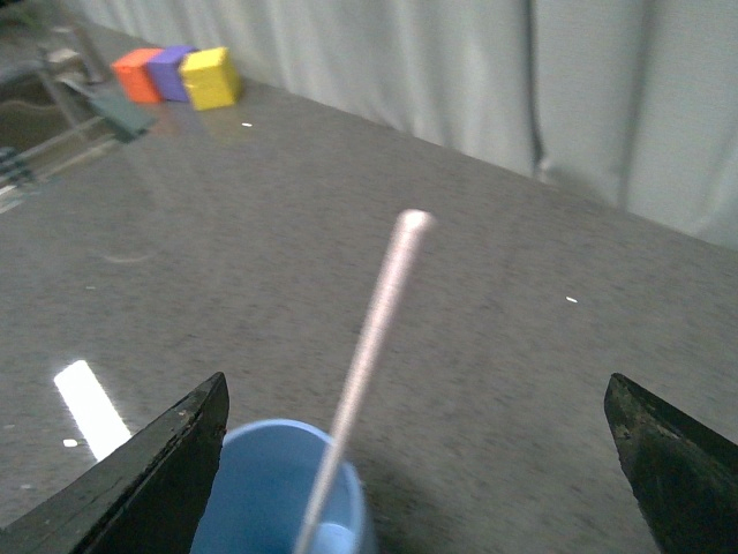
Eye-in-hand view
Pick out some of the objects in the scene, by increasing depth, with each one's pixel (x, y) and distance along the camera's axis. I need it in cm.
white curtain: [632, 105]; 34.8 cm
yellow cube: [210, 79]; 64.6 cm
purple cube: [163, 68]; 67.3 cm
orange cube: [130, 70]; 69.4 cm

